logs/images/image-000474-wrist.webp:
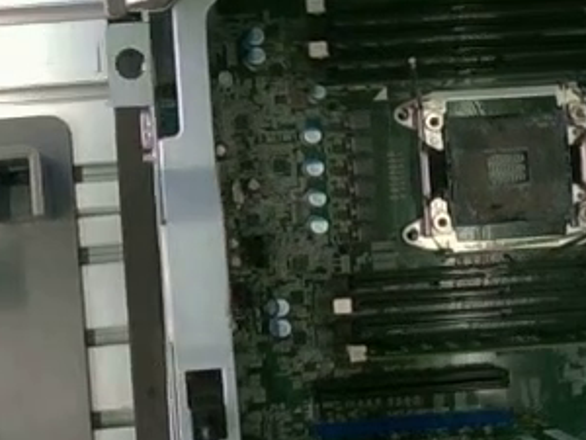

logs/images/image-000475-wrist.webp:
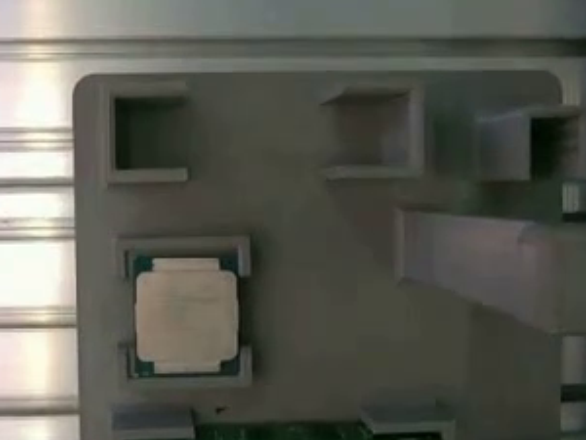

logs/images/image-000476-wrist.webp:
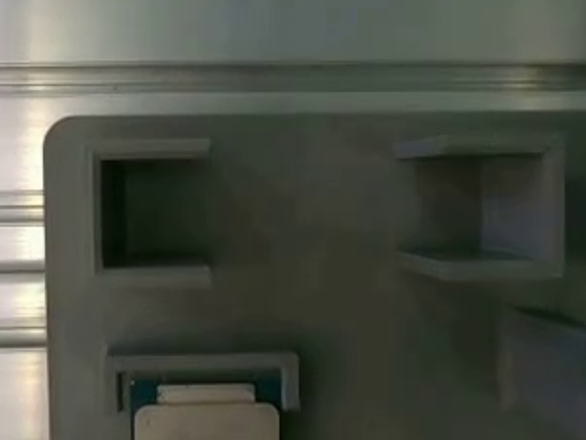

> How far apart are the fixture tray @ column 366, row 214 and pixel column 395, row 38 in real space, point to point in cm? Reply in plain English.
It comes to 5.6 cm.
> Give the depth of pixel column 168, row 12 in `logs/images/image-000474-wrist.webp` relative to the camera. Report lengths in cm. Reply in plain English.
I'd say 22.2 cm.
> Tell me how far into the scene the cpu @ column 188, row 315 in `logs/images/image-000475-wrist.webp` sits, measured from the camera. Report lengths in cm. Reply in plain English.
It's about 32.4 cm away.
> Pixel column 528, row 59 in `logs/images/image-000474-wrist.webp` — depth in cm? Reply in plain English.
Looks like 38.6 cm.
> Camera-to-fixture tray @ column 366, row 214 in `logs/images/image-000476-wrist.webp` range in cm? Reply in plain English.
It's roughly 24.5 cm from the lens.
